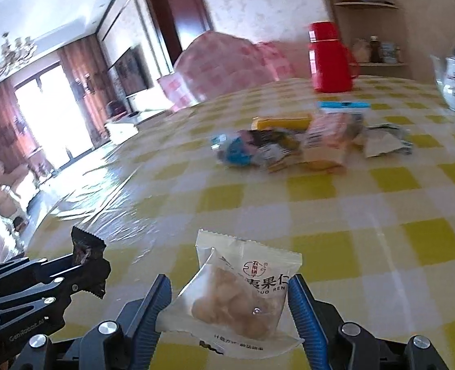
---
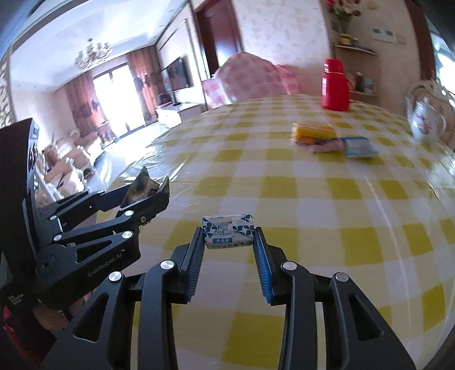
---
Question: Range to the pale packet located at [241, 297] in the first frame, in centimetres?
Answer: 10.1 cm

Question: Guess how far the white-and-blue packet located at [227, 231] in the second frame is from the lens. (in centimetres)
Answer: 11.6 cm

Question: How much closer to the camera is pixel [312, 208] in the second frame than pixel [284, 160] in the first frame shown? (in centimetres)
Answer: 10.6 cm

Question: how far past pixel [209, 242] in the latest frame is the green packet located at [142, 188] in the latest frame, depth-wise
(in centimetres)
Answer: 4.8 cm

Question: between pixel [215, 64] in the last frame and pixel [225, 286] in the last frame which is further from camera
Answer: pixel [215, 64] in the last frame

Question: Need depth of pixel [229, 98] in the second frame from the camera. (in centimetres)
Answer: 118.3 cm

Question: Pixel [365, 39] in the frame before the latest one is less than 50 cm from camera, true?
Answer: no

